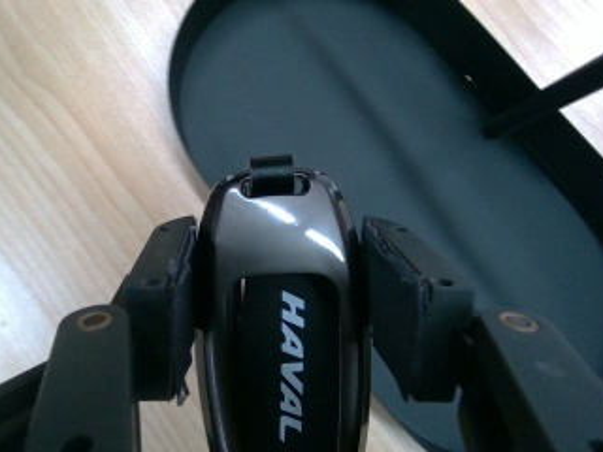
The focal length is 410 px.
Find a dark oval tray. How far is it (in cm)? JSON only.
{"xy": [313, 80], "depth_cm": 22.7}
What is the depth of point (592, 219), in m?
0.216
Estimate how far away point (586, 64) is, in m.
0.163
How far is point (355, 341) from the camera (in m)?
0.085
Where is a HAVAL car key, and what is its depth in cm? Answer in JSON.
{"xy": [281, 343], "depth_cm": 8.3}
